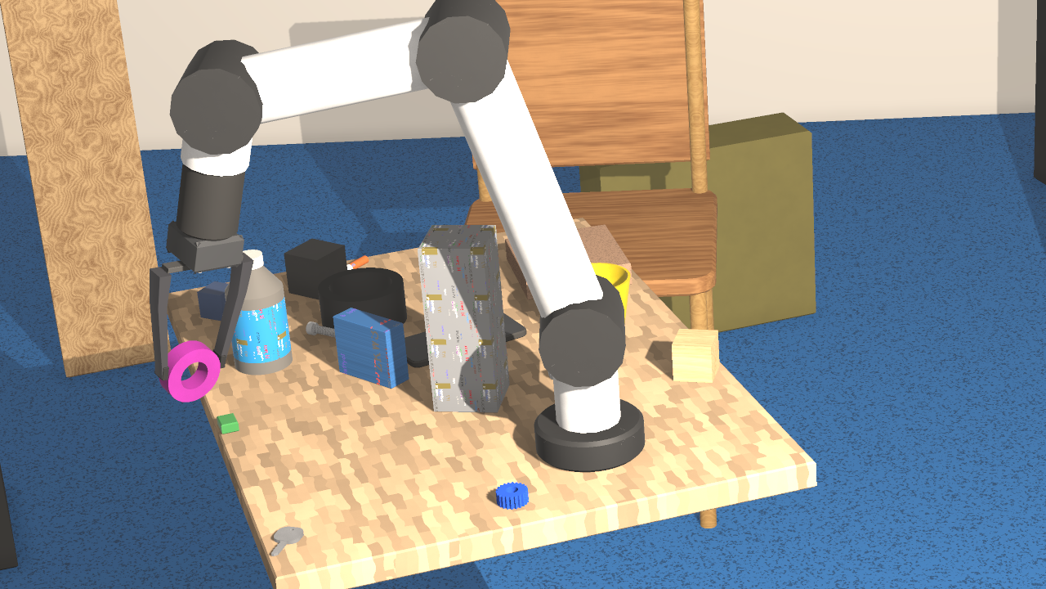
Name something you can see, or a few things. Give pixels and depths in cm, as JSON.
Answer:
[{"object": "cube", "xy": [313, 266], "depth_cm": 268.0}]

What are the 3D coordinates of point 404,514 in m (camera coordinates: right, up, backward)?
(-0.119, -0.221, -2.175)

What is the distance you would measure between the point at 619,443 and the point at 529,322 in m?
0.393

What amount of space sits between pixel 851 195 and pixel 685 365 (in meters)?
2.698

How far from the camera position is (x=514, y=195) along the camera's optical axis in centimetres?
213.1

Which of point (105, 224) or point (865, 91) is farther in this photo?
point (865, 91)

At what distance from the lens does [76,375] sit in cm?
441.9

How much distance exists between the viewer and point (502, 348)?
2.395m

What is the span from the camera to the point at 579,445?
2.214m

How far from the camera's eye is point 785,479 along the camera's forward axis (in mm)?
2210

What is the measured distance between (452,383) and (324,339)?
274 millimetres

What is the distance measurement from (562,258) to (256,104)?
0.340m

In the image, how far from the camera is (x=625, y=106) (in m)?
3.784

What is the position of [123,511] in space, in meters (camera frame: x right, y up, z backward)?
(-0.714, -0.388, -3.872)

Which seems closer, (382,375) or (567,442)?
(567,442)

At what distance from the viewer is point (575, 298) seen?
7.135ft

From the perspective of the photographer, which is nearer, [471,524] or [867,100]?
[471,524]

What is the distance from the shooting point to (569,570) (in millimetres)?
3567
